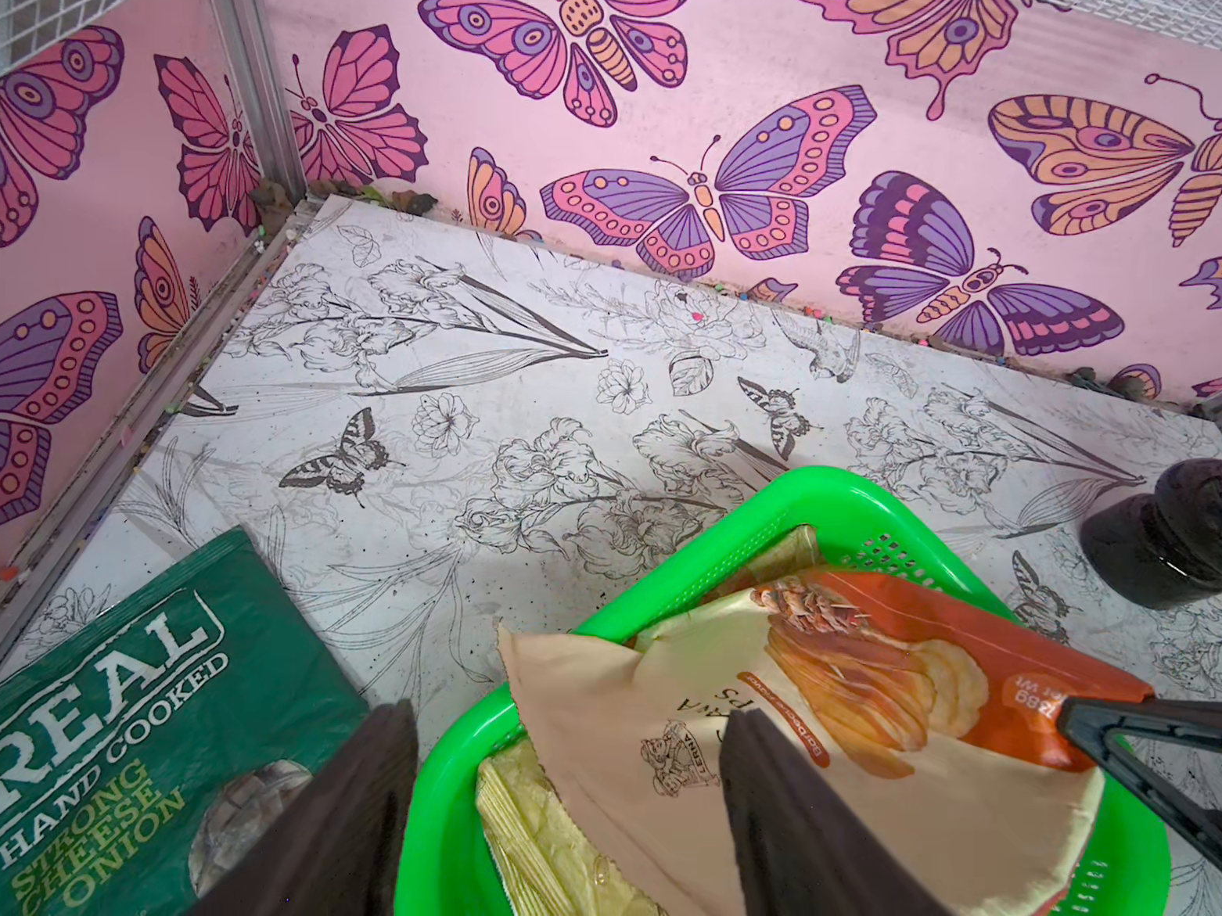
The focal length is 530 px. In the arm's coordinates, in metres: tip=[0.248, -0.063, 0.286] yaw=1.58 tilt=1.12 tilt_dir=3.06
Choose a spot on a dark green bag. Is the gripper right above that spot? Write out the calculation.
Dark green bag: at (90, 709)
Where the gripper would land: (492, 809)
Offset right in the picture ≈ -0.228 m
Offset up in the picture ≈ 0.046 m
Picture right, in the arm's axes = (cos(yaw), sin(yaw)) = (cos(1.58), sin(1.58)) = (-0.009, 1.000)
Picture up, in the arm's axes = (-sin(yaw), cos(yaw)) = (-1.000, -0.009)
Move = offset right × picture right + offset up × picture up = -0.228 × (-0.009, 1.000) + 0.046 × (-1.000, -0.009) = (-0.044, -0.228) m
Goal = tip + move = (0.248, -0.063) + (-0.044, -0.228) = (0.204, -0.291) m
Length of the move = √((-0.044)² + (-0.228)²) = 0.232 m
Lined up (within 0.02 m)? 0.232 ≥ 0.02, so no
